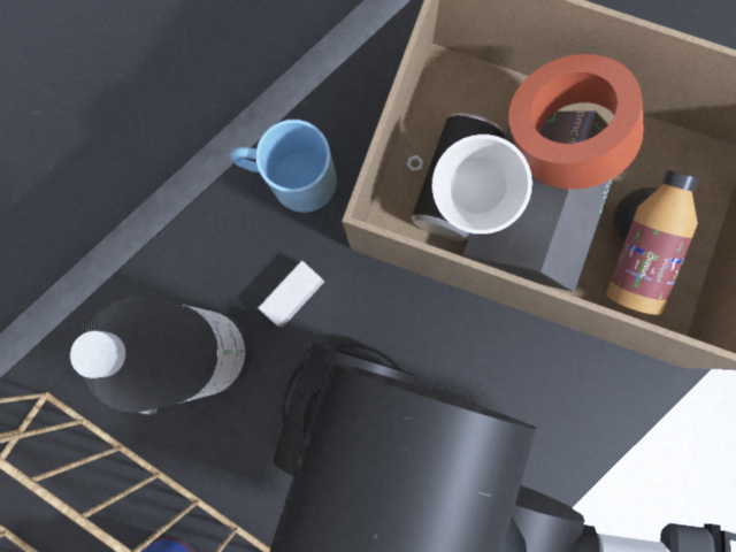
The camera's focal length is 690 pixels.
[request] Estimate how far the block near column 291, row 294 lies from the mug near column 293, row 165 in the physical scene.
(1) 0.152 m (2) 0.077 m
[reply] 1
[request] Depth reading at the mug near column 293, row 165?
(1) 0.089 m (2) 0.772 m (3) 0.375 m (4) 0.182 m
[reply] 2
[request] How far back from the lens is the bottle near column 160, row 353?
(1) 1.070 m (2) 0.105 m (3) 0.228 m (4) 0.494 m
[reply] 4
[request] i need the depth for the block near column 291, row 294
(1) 1.086 m (2) 1.630 m (3) 2.446 m (4) 0.724 m
[reply] 4
[request] How much distance separates the camera from point column 185, row 150?
(1) 0.872 m (2) 1.447 m
[reply] 2
[request] In this photo, does point column 102, row 197 lie less than 0.7 m from the point the shot was taken from?
(1) No (2) Yes
[reply] 1
